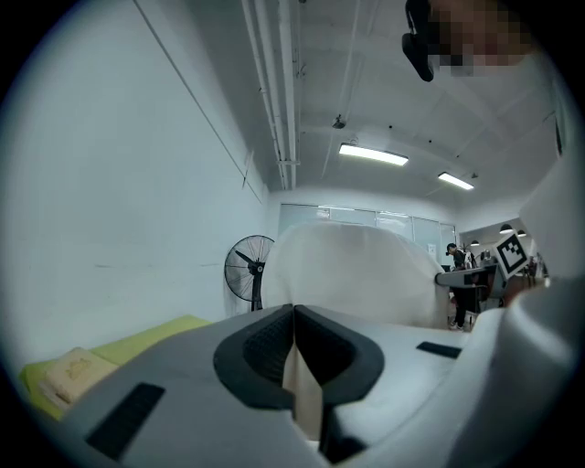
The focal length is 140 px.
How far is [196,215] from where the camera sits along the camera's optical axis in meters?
0.892

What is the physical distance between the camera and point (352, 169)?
10.153ft

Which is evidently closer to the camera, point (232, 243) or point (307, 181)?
point (232, 243)

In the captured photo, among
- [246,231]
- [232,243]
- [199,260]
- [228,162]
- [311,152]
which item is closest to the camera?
[199,260]

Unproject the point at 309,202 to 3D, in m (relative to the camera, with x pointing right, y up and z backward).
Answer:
(0.394, 0.778, -3.060)

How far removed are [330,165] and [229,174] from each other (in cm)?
267.1

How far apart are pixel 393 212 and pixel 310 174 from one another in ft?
7.387

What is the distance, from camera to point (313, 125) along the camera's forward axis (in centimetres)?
214.5

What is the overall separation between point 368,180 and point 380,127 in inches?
50.25

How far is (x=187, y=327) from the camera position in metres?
0.568

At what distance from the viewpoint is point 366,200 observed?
9.790ft

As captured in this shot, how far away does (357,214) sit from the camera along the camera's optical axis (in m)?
2.955

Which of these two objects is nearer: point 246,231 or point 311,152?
point 246,231

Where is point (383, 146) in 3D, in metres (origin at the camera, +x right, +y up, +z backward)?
(1.921, 1.896, -2.276)

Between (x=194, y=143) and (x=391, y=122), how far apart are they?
3296mm

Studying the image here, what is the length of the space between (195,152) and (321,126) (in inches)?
92.19

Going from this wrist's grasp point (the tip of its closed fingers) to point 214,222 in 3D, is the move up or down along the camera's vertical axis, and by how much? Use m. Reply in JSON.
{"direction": "up", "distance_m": 0.179}

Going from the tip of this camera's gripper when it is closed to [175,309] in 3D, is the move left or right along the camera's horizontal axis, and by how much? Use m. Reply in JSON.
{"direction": "left", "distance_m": 0.759}

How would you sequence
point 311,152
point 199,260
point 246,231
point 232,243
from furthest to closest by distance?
point 311,152 → point 246,231 → point 232,243 → point 199,260

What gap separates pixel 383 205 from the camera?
294.2 centimetres

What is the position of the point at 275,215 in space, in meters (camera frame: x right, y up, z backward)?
(-0.367, 0.476, -3.023)

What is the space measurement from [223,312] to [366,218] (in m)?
3.213

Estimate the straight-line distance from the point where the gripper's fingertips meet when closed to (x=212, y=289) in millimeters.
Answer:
1325

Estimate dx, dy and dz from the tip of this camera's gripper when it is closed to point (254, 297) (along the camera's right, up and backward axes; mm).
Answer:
(-474, -705, -1488)

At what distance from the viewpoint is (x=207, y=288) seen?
1.054m

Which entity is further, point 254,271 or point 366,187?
point 366,187

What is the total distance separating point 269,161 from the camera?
9.543 ft
